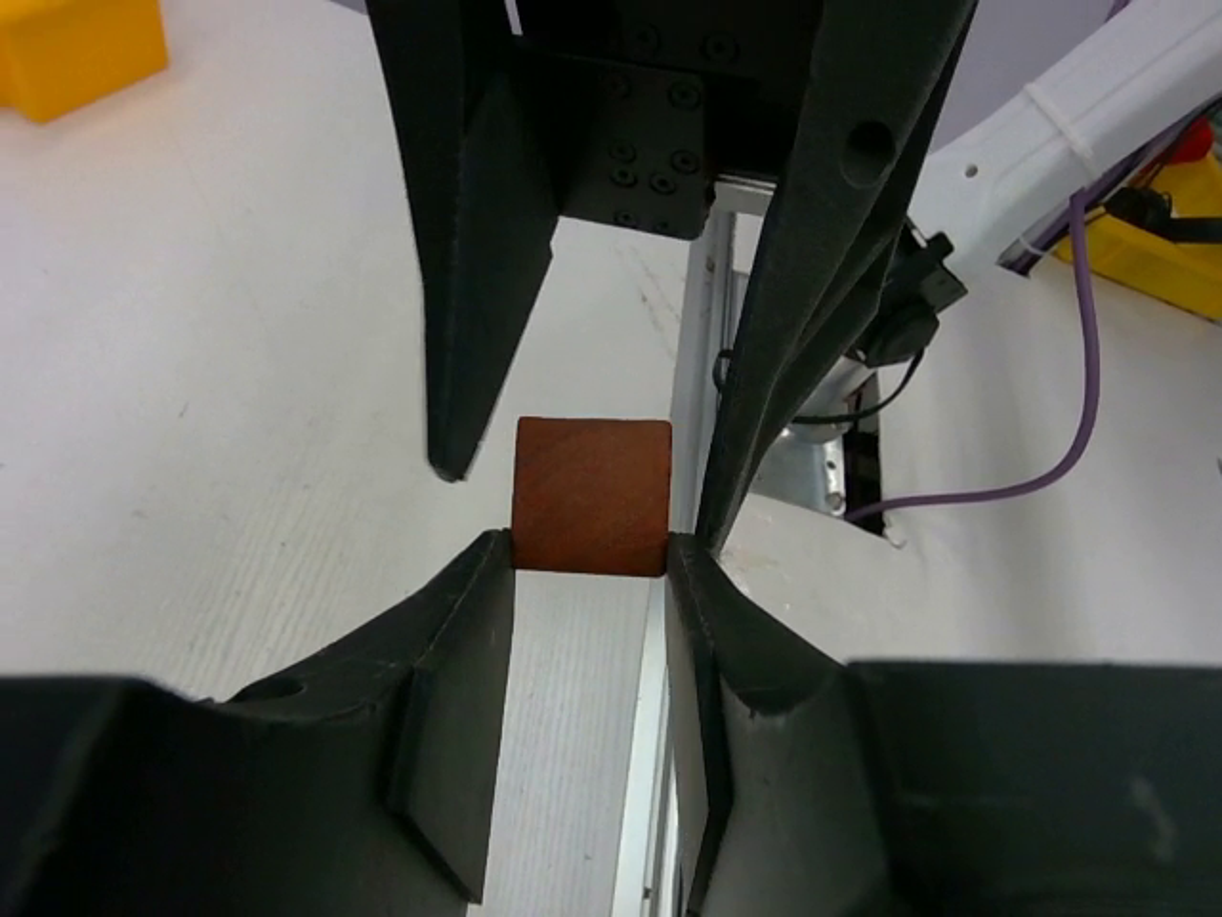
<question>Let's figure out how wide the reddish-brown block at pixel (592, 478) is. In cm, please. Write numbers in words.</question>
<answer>three centimetres</answer>
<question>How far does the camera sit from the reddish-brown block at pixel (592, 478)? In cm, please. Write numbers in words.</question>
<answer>fifteen centimetres</answer>
